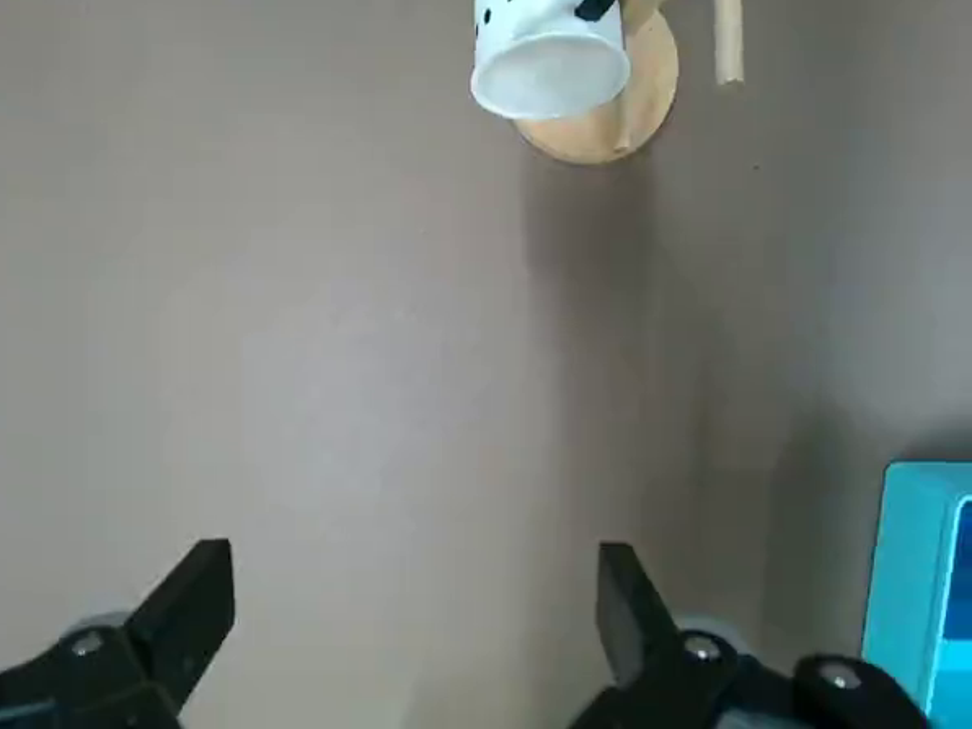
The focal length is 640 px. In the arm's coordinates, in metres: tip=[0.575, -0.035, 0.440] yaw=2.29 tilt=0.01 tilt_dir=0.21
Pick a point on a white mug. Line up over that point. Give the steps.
White mug: at (550, 64)
Spot straight below the gripper: (455, 335)
Offset right in the picture ≈ 0.061 m
Offset up in the picture ≈ 0.183 m
Picture right, in the arm's axes = (cos(yaw), sin(yaw)) = (cos(2.29), sin(2.29)) = (-0.659, 0.752)
Picture up, in the arm's axes = (-sin(yaw), cos(yaw)) = (-0.752, -0.659)
Move = offset right · picture right + offset up · picture up = 0.061 · (-0.659, 0.752) + 0.183 · (-0.752, -0.659) = (-0.178, -0.075) m
Goal = tip + move = (0.575, -0.035) + (-0.178, -0.075) = (0.397, -0.110) m
Distance to move = √((-0.178)² + (-0.075)²) = 0.193 m
Lined up before moving (within 0.02 m)? 0.193 ≥ 0.02, so no
